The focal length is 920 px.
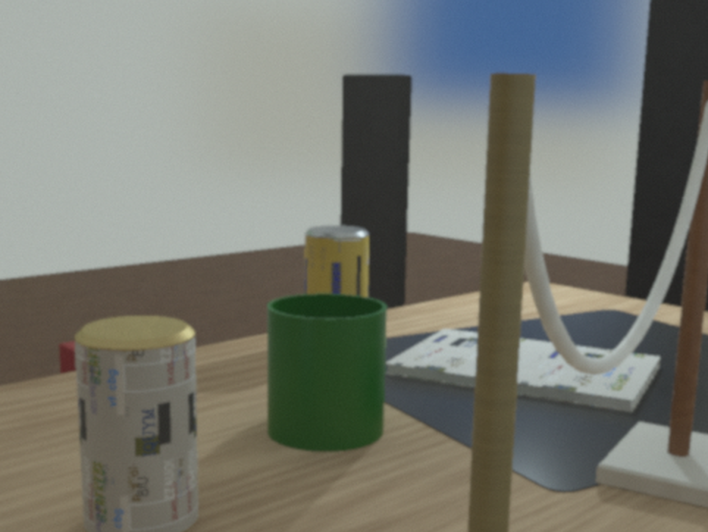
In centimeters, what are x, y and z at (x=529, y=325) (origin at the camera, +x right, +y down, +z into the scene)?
(20.6, 7.0, 106.5)

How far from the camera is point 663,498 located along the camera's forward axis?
0.589 metres

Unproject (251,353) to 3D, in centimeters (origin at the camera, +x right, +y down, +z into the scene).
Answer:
(-10.3, 8.9, 93.0)

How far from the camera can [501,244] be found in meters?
0.303

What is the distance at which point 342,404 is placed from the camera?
2.175 feet

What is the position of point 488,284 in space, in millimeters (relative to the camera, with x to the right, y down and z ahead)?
(45, 6, 307)

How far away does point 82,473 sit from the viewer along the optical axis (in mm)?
524

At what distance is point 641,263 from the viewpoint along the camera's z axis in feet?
7.829

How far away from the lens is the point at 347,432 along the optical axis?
2.191 ft

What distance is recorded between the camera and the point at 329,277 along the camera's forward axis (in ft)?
3.020

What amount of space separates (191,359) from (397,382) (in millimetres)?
342

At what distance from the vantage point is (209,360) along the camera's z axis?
0.901 m

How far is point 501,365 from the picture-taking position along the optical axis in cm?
30.9
